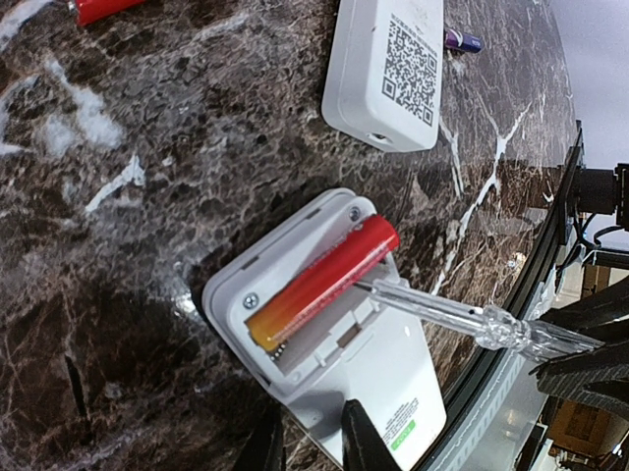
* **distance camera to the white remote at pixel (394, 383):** 4in
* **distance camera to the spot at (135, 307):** 3in
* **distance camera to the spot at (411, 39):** 3in
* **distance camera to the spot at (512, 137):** 8in
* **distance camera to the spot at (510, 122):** 8in
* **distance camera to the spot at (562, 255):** 14in
